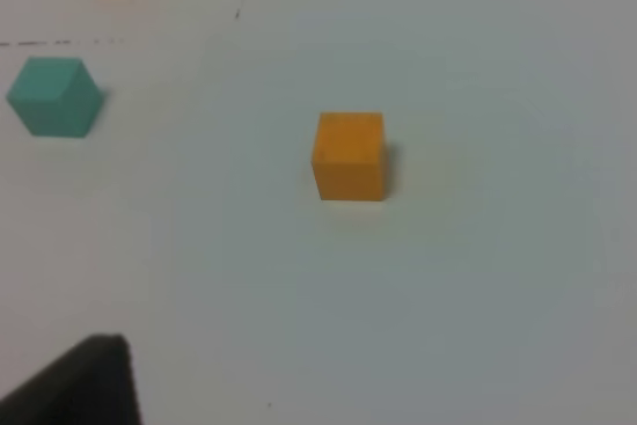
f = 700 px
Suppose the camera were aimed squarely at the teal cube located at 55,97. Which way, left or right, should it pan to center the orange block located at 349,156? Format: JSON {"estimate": "right"}
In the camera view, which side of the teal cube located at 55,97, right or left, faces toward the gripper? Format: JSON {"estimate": "right"}
